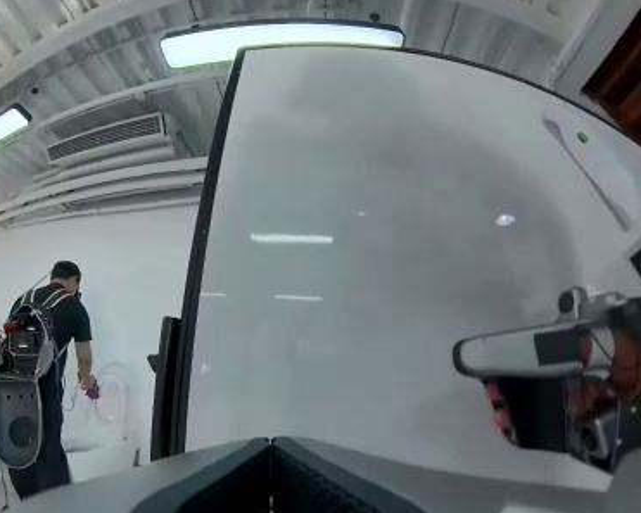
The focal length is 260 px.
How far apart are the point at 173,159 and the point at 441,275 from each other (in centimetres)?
198.8

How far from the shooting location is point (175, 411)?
23.1 centimetres

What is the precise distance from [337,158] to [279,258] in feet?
0.571

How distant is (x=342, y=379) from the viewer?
28.0 centimetres

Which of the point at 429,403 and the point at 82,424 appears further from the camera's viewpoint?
the point at 82,424

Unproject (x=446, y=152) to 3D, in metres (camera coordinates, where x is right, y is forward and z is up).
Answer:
(0.195, 0.396, 0.161)

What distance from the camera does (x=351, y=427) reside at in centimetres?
26.1

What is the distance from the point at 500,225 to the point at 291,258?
299 millimetres

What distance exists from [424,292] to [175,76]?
1733mm

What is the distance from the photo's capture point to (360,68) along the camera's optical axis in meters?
0.460

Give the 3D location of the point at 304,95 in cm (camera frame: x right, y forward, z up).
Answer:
(-1.7, 42.5, 27.4)

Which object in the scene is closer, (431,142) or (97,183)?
(431,142)

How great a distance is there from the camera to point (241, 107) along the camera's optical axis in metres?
0.406

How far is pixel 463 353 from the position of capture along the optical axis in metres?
0.164

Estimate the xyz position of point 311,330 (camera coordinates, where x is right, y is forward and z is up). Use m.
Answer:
(-0.008, 0.295, -0.085)

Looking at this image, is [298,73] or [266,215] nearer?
[266,215]

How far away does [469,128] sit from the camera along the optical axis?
1.378 ft

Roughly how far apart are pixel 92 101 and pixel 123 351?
5.895 ft

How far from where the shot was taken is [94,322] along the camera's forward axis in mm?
1536

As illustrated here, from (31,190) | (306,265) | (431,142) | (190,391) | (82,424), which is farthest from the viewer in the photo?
(31,190)

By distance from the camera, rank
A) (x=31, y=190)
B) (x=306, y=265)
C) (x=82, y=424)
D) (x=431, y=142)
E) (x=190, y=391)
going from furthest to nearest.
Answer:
(x=31, y=190), (x=82, y=424), (x=431, y=142), (x=306, y=265), (x=190, y=391)

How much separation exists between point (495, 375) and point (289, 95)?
47.0cm

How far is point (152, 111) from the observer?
158.3 centimetres
